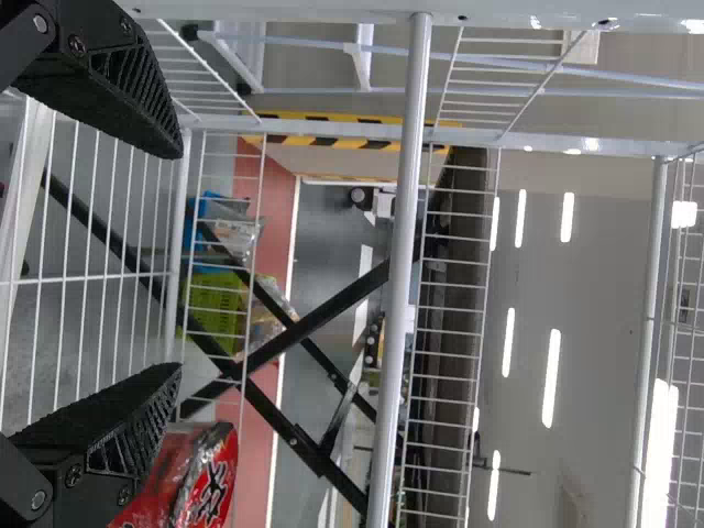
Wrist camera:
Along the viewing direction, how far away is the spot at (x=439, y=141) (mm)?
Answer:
That's 488mm.
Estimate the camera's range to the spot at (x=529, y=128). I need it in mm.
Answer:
1434mm from the camera.
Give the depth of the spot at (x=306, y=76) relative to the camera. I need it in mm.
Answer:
Estimated at 1554mm.
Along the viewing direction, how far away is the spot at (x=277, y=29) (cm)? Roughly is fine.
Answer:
It's about 157cm away.
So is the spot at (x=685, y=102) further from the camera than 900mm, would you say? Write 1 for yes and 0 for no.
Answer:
1
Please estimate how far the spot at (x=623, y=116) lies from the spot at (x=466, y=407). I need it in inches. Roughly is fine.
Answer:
53in
